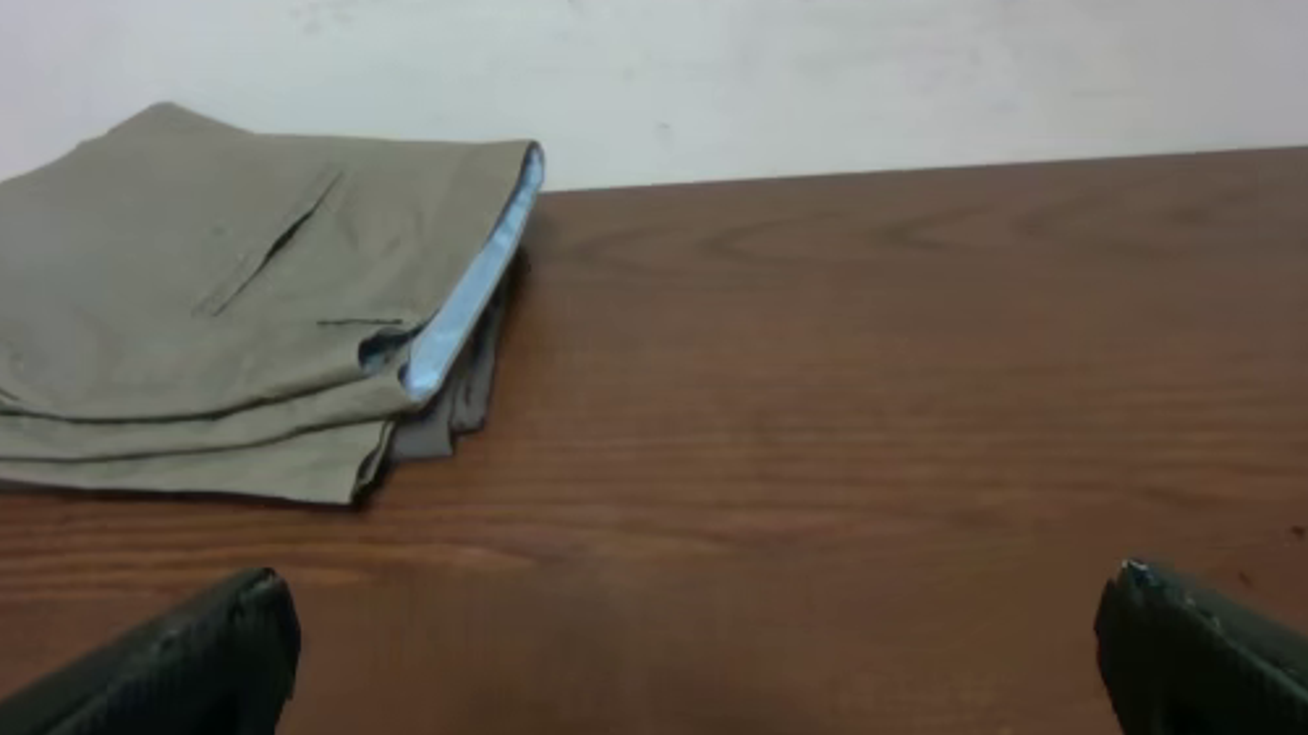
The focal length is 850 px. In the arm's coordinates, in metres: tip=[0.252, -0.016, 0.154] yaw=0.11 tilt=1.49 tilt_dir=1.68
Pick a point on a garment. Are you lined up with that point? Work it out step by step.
Garment: pixel (137, 328)
Going straight down, the gripper lands: below the image
Error right in the image ≈ -0.275 m
Error up in the image ≈ 0.279 m
Image right, in the arm's axes = (cos(yaw), sin(yaw)) = (cos(0.11), sin(0.11)) = (0.994, 0.110)
Image up, in the arm's axes = (-sin(yaw), cos(yaw)) = (-0.110, 0.994)
Move = error right * image right + error up * image up = -0.275 * (0.994, 0.110) + 0.279 * (-0.110, 0.994) = (-0.304, 0.247) m
Target = tip + move = (0.252, -0.016) + (-0.304, 0.247) = (-0.052, 0.231) m
Distance to move = sqrt((-0.304)^2 + 0.247^2) = 0.392 m
Lined up (within 0.02 m)? 0.392 >= 0.02, so no
